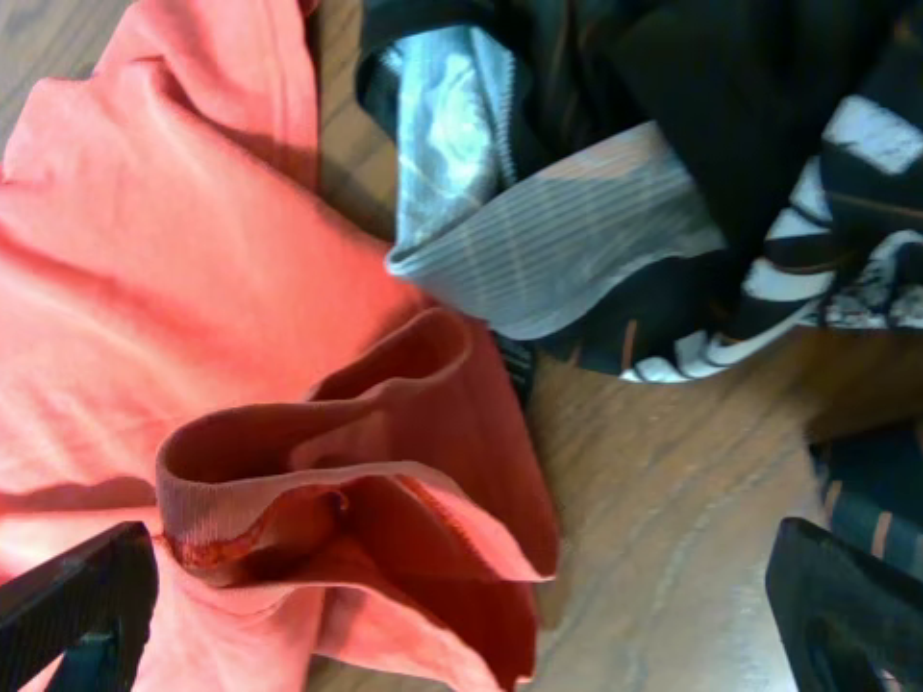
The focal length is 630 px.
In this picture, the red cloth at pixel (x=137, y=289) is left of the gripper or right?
For the red cloth at pixel (x=137, y=289), it's left.
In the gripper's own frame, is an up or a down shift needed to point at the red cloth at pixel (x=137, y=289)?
The gripper should go down.
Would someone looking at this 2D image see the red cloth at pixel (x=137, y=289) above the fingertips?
Yes.
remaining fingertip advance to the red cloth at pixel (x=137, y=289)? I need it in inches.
About 7.7 in.
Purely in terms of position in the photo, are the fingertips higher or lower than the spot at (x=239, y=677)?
In the photo, the fingertips appear higher than the spot at (x=239, y=677).
